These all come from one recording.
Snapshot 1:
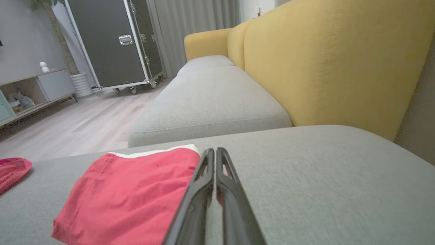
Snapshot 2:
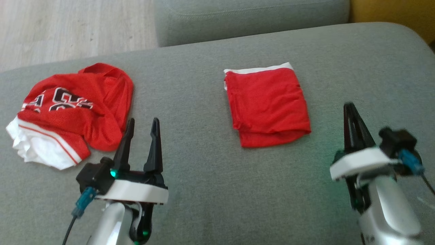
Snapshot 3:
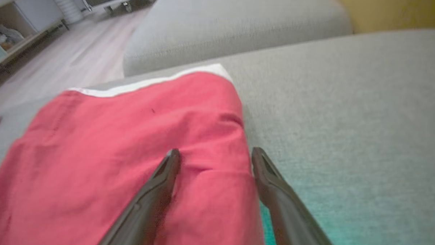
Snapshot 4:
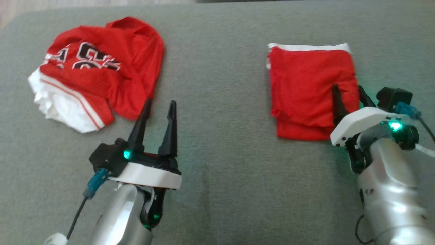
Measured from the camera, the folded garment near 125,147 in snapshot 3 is 0.3 feet away.
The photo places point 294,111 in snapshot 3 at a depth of 0.5 feet.
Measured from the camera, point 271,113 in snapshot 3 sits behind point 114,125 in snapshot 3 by 0.1 feet.
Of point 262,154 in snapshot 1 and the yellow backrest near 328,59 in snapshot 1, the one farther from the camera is the yellow backrest near 328,59 in snapshot 1.
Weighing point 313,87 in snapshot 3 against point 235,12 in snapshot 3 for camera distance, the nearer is point 313,87 in snapshot 3.
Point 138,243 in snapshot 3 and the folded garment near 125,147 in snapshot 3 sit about 0.2 feet from each other.
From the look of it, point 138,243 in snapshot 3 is 0.2 feet from the camera.
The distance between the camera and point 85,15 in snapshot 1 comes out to 7.0 feet.
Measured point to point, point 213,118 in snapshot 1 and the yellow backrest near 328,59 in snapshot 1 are 1.1 feet apart.
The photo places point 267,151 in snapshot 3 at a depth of 0.4 feet.
